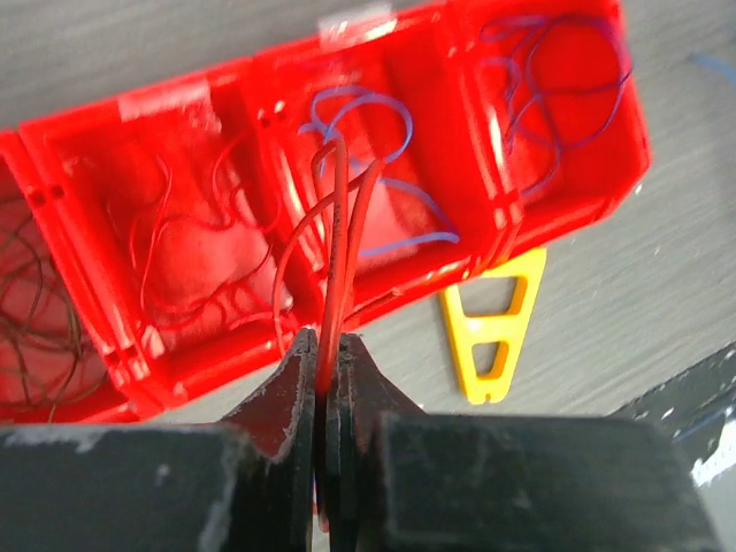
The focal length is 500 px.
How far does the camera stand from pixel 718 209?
0.49m

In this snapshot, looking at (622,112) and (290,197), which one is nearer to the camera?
(290,197)

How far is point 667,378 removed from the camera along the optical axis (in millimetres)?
498

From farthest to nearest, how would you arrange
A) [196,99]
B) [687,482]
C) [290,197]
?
[290,197] > [196,99] > [687,482]

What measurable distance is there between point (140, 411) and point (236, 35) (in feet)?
0.82

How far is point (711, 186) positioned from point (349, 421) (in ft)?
1.74

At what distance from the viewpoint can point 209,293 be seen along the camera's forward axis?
0.34 meters

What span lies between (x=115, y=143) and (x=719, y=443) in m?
0.62

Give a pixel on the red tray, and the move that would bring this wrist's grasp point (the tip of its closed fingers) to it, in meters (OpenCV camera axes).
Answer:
[482,127], offset (0.081, -0.109, 0.158)

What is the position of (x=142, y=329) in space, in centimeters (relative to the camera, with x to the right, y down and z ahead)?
(-12.7, 3.0, 27.1)

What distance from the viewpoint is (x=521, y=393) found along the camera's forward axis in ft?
1.45

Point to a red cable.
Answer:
[336,230]

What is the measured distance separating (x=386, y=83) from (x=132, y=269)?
0.722 ft

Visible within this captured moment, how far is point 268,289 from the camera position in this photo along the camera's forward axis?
35.3 cm

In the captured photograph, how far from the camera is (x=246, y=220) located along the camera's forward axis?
13.50 inches

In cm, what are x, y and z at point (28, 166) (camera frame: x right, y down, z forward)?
(-16.5, -5.3, 23.0)

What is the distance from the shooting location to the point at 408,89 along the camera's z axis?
34.6 centimetres

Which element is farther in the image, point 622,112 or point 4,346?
point 622,112

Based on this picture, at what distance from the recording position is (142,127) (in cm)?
28.1
